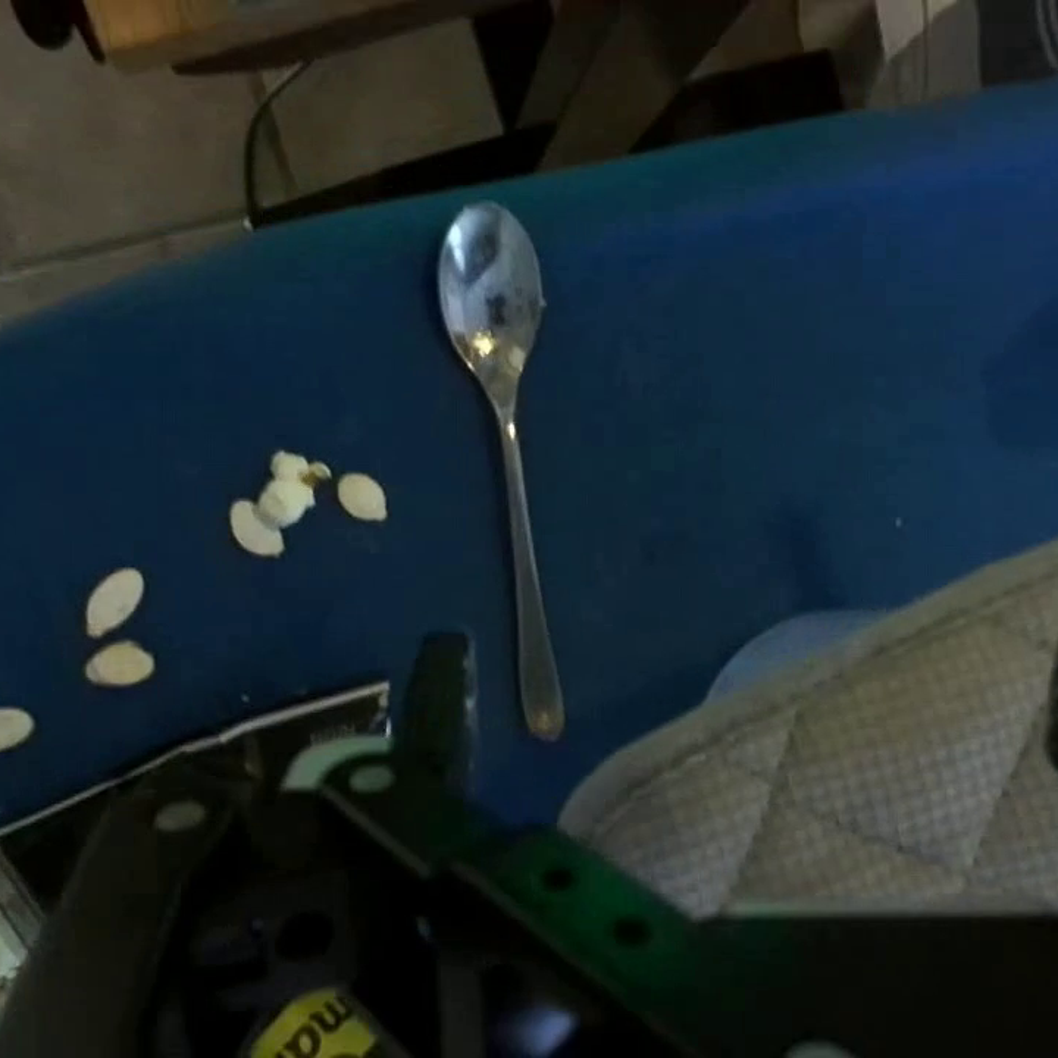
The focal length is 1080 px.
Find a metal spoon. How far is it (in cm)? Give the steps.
Location: (516, 478)
Endpoints: (476, 205), (563, 730)
Size in the image = √((563 − 476)² + (730 − 205)²) = 532 px
Actual size ≈ 17.5 cm
Distance = focal length × actual size / size in the image = 1080 × 17.5 / 532 = 35.5 cm
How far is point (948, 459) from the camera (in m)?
0.387
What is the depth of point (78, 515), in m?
0.336
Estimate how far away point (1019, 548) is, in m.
0.394
